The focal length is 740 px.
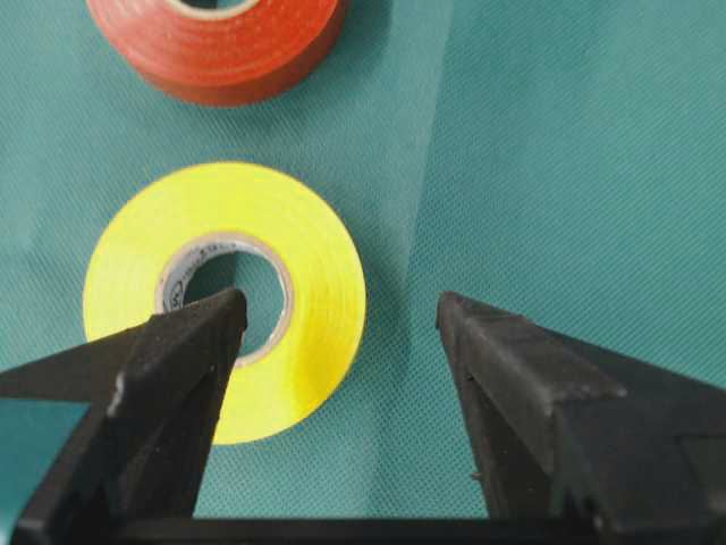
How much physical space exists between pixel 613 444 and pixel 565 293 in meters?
0.135

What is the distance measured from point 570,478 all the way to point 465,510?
117 mm

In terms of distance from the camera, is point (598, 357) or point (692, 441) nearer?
point (692, 441)

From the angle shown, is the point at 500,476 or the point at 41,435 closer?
the point at 41,435

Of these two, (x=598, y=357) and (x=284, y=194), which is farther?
(x=284, y=194)

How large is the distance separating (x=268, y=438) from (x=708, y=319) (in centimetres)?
12.9

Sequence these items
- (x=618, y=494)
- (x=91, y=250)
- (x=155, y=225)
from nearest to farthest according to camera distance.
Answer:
(x=618, y=494)
(x=155, y=225)
(x=91, y=250)

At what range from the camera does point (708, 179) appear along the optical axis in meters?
0.213

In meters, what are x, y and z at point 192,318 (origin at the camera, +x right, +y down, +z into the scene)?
(-0.029, 0.006, 0.128)

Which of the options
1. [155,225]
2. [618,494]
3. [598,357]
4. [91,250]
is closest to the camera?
[618,494]

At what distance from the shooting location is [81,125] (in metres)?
0.220

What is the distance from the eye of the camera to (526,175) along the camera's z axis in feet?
0.706

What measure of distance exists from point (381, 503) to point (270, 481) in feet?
0.104

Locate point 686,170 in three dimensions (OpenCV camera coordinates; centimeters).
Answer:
(9.6, -3.3, 21.4)

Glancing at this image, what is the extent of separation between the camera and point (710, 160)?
21.4 cm

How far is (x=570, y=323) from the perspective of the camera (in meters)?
0.210

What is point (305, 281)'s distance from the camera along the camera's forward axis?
192 mm

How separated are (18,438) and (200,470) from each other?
0.056m

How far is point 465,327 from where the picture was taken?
0.135 m

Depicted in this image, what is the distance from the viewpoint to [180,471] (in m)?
0.121

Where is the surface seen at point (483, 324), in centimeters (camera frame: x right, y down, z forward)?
(2.2, 0.7, 12.6)

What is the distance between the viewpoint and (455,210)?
0.215 meters

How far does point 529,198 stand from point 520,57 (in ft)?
0.141
